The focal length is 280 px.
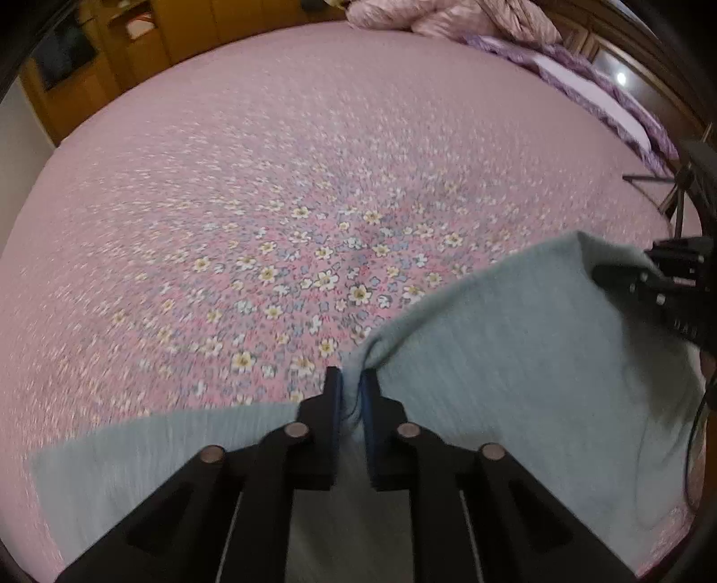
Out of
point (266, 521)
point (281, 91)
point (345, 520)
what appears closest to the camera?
point (266, 521)

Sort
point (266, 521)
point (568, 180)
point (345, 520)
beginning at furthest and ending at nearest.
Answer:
point (568, 180) → point (345, 520) → point (266, 521)

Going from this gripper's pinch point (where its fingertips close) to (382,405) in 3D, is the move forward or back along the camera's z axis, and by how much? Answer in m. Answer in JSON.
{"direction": "back", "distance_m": 0.037}

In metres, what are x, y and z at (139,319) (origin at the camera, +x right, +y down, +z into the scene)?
(-0.118, 0.009, 0.121)

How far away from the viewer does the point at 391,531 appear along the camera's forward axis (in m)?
0.08

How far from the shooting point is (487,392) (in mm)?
107

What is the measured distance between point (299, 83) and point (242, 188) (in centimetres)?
21.0

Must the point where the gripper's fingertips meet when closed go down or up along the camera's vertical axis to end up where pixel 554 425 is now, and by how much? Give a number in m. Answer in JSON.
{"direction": "down", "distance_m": 0.025}

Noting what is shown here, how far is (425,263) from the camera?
0.13 meters

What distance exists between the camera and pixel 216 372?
0.11 meters

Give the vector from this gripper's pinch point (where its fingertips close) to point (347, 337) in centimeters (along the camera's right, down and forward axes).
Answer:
(-0.1, -2.0, -1.2)

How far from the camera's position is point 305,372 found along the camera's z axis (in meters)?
0.11

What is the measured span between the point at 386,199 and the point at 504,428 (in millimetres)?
136

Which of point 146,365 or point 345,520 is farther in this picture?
point 146,365

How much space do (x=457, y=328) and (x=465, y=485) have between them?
0.07 m

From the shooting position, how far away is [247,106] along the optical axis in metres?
0.23

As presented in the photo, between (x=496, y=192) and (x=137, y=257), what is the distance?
24.3 cm

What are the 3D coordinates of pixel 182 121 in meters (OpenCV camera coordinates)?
(-0.201, -0.218, 0.231)

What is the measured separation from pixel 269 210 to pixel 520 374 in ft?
0.53

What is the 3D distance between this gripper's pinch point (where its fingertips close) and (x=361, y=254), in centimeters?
6.0

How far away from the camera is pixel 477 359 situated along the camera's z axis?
114 mm

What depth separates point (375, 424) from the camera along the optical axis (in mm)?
84

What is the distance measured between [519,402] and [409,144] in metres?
0.18

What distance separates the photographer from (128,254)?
14.2cm

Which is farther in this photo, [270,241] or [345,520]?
[270,241]

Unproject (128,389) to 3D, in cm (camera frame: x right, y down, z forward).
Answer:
(-11.5, 4.5, 10.4)

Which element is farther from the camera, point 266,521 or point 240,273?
point 240,273
